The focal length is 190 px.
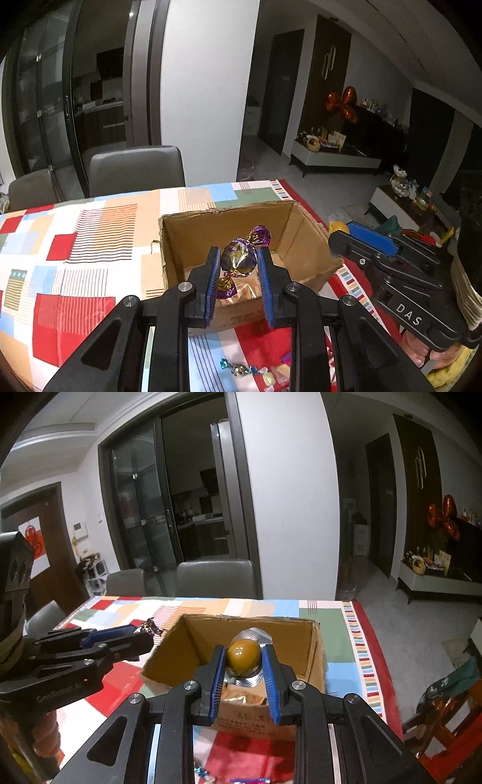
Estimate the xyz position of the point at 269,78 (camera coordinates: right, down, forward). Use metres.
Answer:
(0.547, -2.268, 2.745)

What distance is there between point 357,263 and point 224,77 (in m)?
1.276

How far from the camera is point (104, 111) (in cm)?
219.2

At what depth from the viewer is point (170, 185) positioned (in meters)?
0.608

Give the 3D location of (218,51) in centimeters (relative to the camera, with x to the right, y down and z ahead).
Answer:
(-12.9, -98.2, 87.7)

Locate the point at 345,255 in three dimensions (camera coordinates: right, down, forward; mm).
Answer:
(84, 40, 124)

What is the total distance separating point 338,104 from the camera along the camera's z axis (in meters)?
2.000

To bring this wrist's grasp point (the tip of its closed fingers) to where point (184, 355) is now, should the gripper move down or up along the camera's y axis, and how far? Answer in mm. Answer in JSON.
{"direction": "down", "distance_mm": 17}

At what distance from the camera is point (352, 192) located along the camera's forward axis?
2.216m

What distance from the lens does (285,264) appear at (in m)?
0.373

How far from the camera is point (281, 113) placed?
264.6 cm

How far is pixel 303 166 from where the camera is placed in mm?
2317

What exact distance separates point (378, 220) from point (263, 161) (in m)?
1.752

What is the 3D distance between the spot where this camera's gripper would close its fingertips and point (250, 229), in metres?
0.199

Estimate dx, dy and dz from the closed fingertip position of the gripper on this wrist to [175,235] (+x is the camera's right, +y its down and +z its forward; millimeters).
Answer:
(-99, 14, 149)

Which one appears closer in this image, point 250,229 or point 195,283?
point 195,283

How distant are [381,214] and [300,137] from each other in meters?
1.408

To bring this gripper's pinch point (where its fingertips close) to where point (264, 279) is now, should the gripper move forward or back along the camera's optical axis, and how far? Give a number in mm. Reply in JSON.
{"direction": "back", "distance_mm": 42}

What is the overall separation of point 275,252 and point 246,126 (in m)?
3.300

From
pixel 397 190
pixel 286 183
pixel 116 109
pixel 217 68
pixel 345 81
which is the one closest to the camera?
pixel 286 183

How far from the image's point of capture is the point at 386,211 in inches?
58.49

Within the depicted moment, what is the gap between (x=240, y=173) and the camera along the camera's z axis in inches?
68.35

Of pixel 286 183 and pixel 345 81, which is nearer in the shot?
pixel 286 183

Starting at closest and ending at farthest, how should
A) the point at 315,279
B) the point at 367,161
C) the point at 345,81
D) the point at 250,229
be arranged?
the point at 315,279, the point at 250,229, the point at 345,81, the point at 367,161

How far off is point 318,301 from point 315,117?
2659mm

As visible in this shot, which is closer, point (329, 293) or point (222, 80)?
point (329, 293)

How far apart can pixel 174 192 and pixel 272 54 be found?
3.334 m
